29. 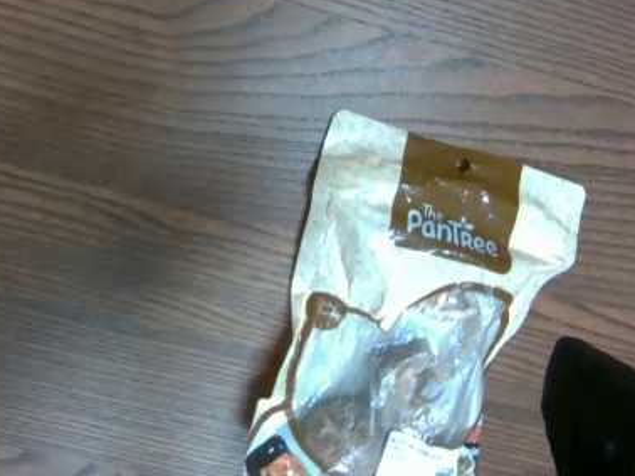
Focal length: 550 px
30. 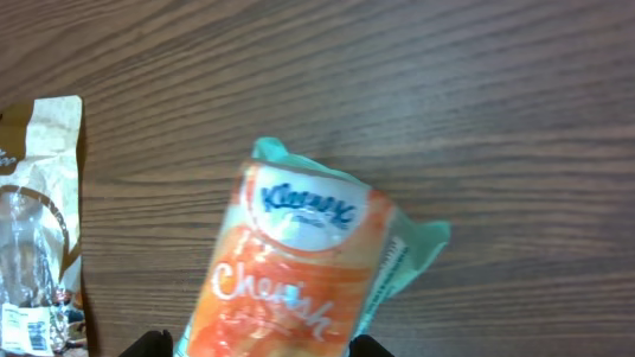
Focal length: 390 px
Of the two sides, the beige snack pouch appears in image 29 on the right.
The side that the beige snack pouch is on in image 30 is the left.
